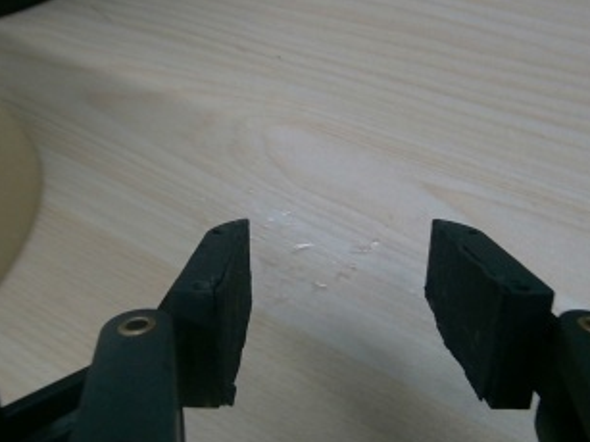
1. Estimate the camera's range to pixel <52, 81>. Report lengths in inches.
About 8 inches
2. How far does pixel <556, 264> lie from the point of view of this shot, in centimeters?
About 13 centimeters
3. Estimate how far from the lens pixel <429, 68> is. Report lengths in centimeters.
About 19 centimeters
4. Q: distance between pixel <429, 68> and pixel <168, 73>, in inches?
About 5 inches
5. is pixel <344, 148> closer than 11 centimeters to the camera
Nope
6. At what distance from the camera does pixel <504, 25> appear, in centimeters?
About 20 centimeters
